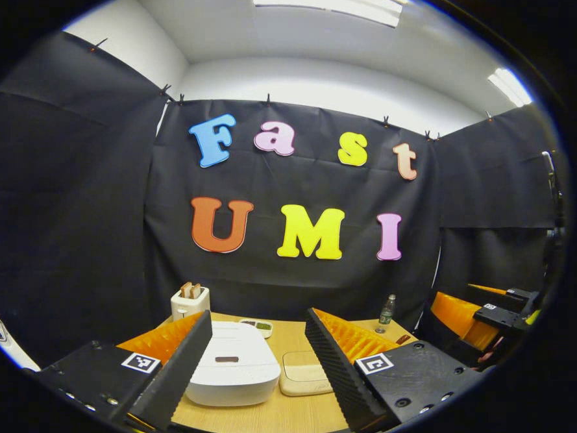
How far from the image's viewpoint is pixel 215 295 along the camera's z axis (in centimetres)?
91.9

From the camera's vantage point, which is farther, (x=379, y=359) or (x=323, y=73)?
(x=323, y=73)

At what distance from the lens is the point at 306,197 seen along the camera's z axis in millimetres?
1047

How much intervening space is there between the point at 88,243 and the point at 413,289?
1.641 meters

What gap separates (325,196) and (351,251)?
0.346m

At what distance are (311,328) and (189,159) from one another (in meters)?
1.092

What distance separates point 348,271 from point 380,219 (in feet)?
1.143

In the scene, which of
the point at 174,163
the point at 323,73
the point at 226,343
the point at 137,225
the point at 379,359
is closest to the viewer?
the point at 379,359

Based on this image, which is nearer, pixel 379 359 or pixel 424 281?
pixel 379 359

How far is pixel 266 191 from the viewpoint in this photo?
1.029 meters

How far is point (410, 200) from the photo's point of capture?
100.7 centimetres

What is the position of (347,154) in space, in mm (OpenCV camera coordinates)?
(329, -382, 1061)

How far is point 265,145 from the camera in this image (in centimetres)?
103.3

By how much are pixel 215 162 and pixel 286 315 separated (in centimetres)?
97.0

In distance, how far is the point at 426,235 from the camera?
0.993 meters

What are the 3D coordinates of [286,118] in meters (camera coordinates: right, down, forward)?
(0.003, -0.632, 1.061)

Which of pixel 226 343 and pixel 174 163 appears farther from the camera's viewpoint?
pixel 174 163

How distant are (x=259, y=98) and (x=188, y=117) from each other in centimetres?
46.6

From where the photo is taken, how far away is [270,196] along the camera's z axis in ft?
3.381

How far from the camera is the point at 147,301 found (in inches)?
32.32

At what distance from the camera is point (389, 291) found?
0.995 meters

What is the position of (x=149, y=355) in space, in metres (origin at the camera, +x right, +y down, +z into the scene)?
(-0.066, 0.078, 0.062)

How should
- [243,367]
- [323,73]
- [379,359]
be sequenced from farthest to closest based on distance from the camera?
[323,73] → [243,367] → [379,359]
